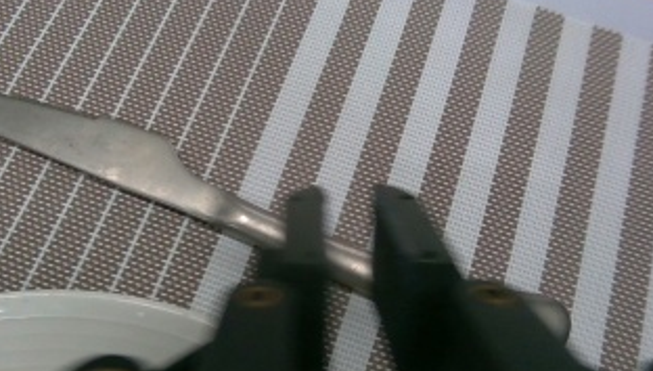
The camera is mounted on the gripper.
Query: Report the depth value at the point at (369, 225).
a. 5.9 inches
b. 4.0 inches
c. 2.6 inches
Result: a
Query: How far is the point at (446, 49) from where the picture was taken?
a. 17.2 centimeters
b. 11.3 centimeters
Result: a
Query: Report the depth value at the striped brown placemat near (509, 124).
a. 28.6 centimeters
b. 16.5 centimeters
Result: b
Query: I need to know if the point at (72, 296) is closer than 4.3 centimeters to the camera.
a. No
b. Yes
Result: a
